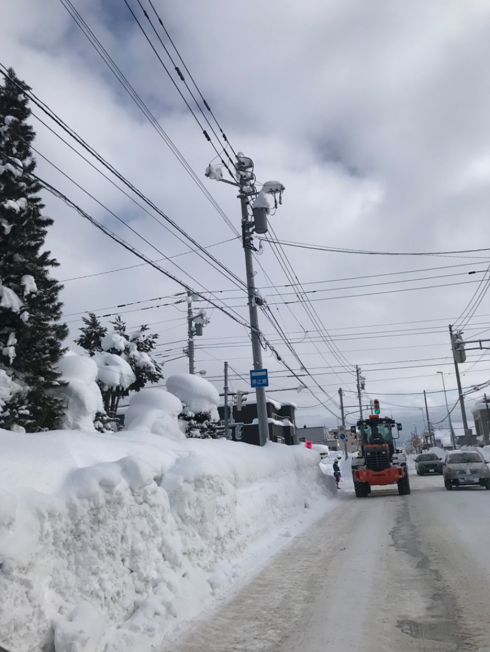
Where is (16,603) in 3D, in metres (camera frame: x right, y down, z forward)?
(-1.86, 2.27, 4.23)

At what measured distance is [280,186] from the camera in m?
19.2

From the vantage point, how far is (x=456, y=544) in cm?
939

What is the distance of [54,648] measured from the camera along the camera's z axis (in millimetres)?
4457

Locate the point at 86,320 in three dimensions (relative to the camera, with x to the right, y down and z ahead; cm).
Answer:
(-987, -32, 3219)

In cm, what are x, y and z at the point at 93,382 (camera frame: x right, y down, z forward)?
(-487, 182, 1667)

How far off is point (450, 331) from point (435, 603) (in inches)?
1446

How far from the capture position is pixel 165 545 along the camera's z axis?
6.62 metres

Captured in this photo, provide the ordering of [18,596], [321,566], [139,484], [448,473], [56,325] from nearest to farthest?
[18,596], [139,484], [321,566], [56,325], [448,473]

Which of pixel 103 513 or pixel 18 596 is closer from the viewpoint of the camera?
pixel 18 596

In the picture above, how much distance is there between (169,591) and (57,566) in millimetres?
1791

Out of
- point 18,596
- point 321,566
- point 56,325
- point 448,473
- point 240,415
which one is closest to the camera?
point 18,596

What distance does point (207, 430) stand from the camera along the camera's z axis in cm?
2788

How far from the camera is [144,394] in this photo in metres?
23.6

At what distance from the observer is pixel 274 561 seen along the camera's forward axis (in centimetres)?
879

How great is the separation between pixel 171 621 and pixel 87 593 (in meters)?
1.10

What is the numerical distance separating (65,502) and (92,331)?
1104 inches

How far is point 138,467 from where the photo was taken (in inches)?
250

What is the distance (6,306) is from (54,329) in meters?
1.60

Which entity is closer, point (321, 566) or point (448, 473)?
point (321, 566)

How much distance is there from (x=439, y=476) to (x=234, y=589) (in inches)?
1188

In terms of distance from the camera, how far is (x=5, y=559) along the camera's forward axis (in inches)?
163
